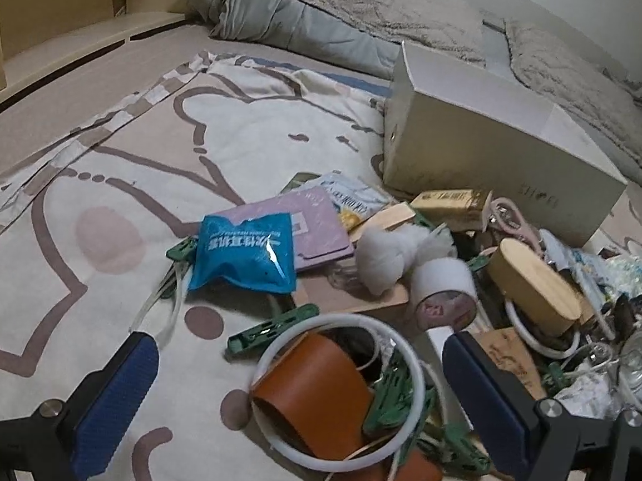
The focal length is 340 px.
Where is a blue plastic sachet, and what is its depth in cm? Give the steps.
Position in the image: (252, 254)
Opposite edges: (196, 253), (293, 253)
Size in pixels = 293 - 196 = 97 px
Physical size ≈ 6.2 cm
Distance = focal length * physical size / size in pixels = 340 * 6.2 / 97 = 21.7 cm
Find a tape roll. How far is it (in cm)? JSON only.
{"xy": [444, 292], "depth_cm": 18.2}
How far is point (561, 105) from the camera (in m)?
0.735
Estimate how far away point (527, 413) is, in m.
0.060
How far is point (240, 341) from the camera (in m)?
0.174
